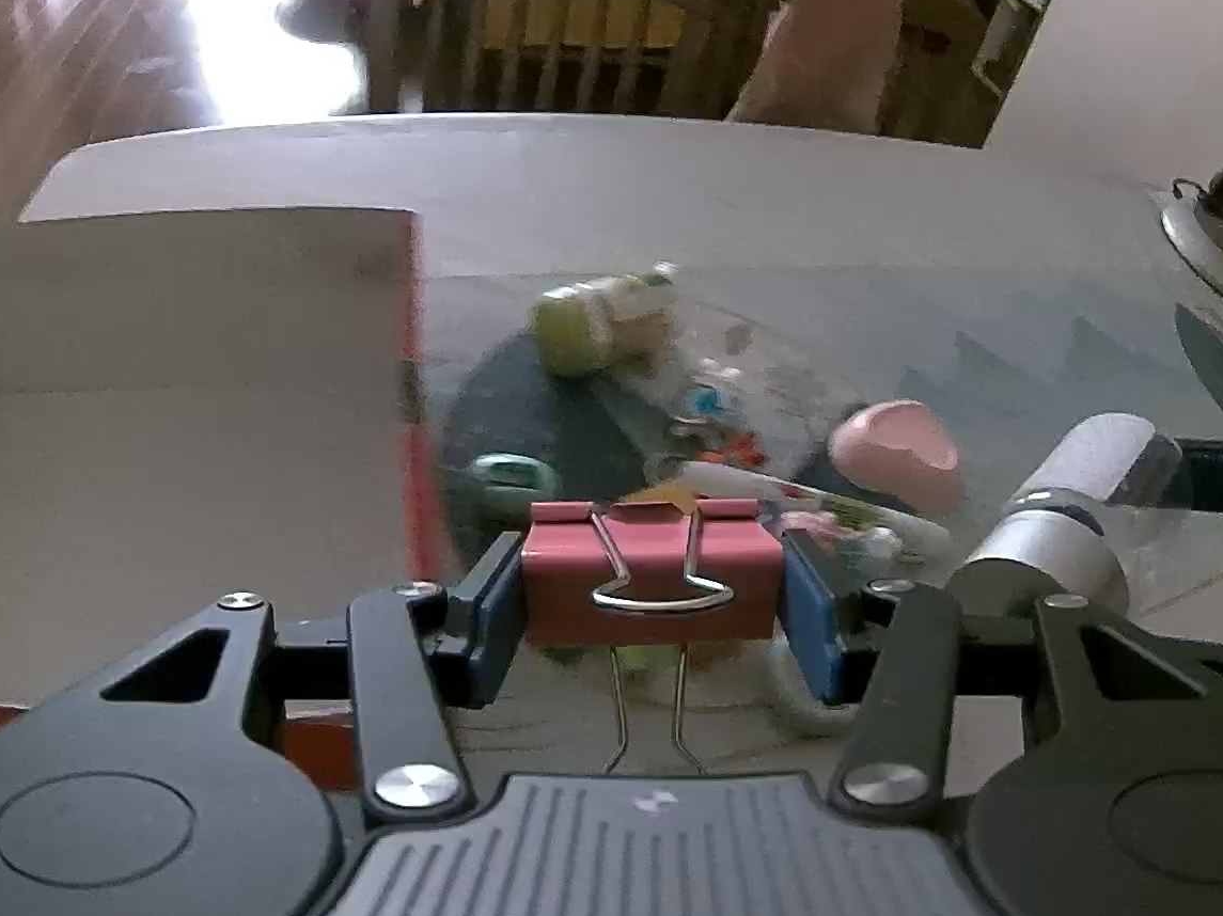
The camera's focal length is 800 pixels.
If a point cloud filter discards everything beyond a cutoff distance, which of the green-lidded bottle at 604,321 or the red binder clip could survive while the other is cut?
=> The red binder clip
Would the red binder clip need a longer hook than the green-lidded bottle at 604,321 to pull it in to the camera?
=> No
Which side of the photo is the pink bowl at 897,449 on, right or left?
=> Right
